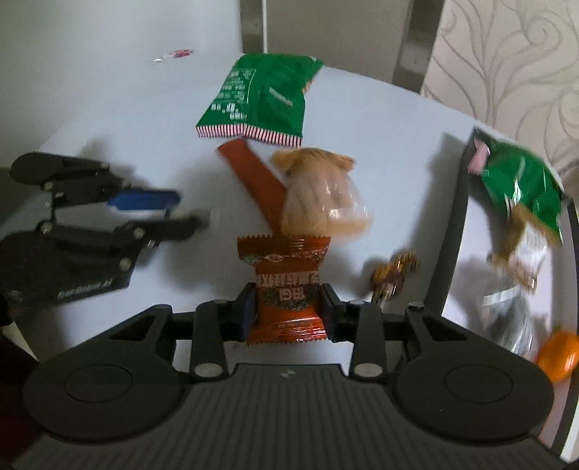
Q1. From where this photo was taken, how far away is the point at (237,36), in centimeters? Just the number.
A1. 51.3

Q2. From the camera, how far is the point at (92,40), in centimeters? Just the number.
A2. 31.3

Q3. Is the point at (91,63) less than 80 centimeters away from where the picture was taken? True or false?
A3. true

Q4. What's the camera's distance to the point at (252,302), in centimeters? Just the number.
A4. 11.9

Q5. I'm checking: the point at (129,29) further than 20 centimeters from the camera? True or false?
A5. true

